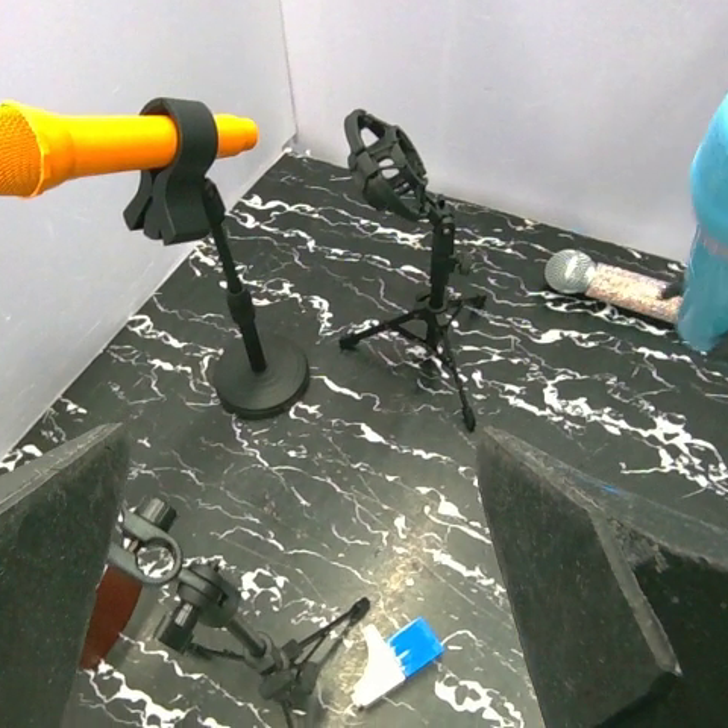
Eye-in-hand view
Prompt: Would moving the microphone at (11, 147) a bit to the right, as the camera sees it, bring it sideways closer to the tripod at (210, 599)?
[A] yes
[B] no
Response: [A]

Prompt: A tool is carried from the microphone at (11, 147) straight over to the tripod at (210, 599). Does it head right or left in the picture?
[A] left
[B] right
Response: [B]

